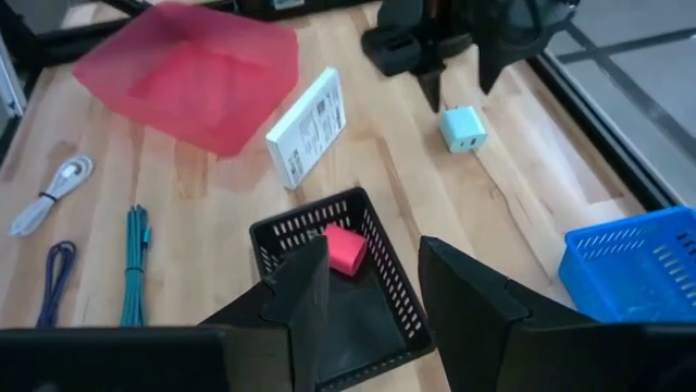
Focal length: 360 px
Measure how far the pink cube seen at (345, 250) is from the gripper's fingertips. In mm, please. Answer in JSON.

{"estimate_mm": 225}

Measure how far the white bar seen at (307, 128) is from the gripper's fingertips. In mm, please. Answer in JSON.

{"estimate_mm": 291}

